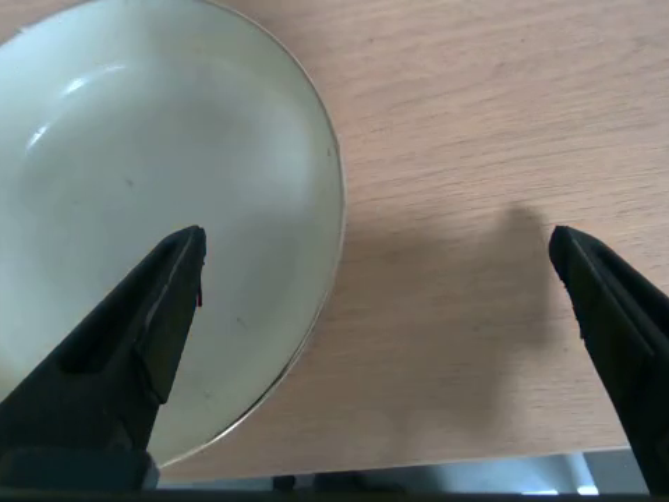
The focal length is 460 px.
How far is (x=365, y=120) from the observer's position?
0.162m

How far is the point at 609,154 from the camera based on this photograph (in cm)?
14.4

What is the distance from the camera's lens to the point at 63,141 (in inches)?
7.01

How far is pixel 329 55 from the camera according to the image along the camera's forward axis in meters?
0.171

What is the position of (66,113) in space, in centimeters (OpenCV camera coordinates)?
(-10.3, -5.3, 17.8)

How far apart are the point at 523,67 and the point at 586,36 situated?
0.024 m

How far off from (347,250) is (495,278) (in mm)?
48

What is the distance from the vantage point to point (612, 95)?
0.148m

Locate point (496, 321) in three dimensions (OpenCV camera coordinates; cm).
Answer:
(5.0, 2.2, 13.7)

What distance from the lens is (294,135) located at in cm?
15.8

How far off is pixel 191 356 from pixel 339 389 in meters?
0.051

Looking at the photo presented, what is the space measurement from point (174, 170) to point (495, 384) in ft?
0.431

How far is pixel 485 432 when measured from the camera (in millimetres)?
130

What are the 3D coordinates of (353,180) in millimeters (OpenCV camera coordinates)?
(7, -24, 157)

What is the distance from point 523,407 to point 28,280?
0.576 feet

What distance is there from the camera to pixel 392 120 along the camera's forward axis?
160mm

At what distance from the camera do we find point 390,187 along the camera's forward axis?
154 mm

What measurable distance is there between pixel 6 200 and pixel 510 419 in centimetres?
19.3
